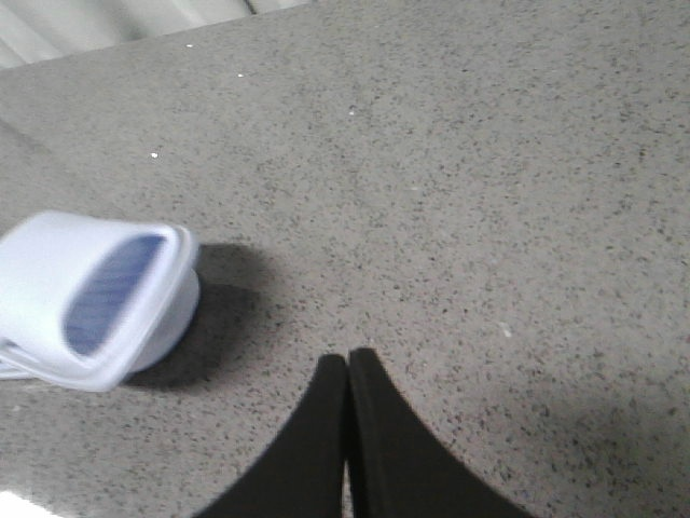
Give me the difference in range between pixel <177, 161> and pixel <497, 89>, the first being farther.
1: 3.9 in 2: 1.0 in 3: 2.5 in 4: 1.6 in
1
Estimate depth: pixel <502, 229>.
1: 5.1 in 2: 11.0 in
2
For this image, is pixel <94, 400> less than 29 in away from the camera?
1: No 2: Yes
2
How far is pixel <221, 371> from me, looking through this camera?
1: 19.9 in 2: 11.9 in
2
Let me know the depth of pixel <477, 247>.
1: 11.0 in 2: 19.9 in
1
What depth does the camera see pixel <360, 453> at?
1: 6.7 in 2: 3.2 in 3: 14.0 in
2
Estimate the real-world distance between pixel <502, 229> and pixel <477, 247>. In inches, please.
0.7 in.
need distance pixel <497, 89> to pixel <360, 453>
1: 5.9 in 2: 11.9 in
2
